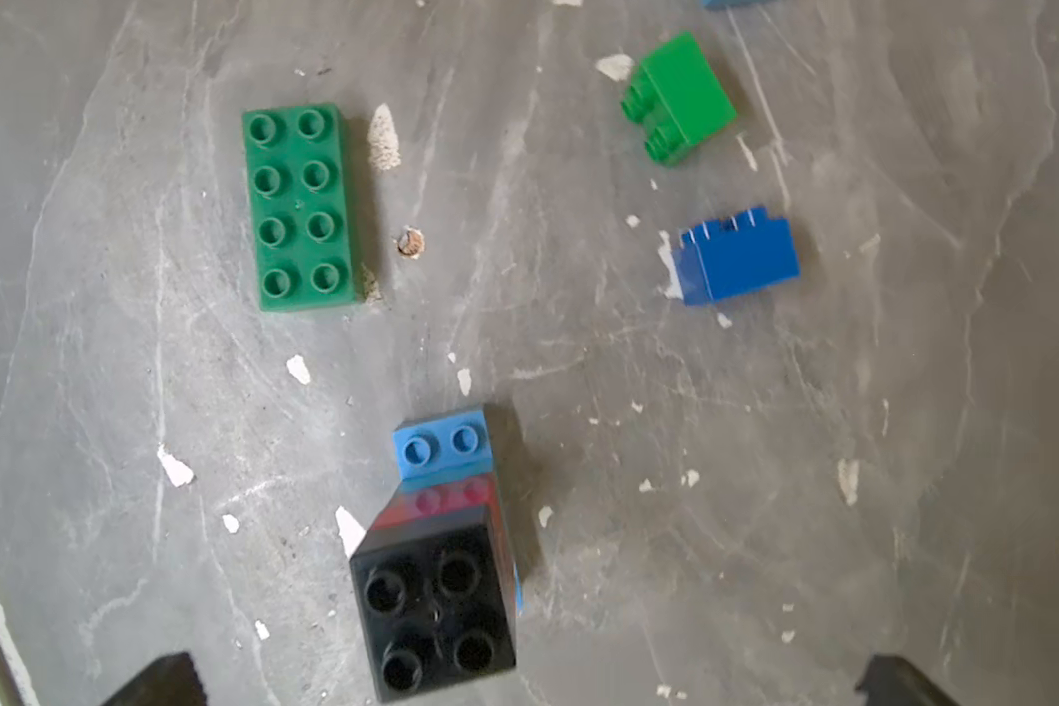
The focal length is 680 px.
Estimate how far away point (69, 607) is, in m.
0.240
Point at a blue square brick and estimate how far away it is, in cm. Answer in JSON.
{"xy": [445, 449], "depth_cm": 22.9}
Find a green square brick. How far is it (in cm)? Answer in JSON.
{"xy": [291, 141], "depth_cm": 22.6}
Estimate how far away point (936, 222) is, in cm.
25.4
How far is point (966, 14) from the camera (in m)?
0.256
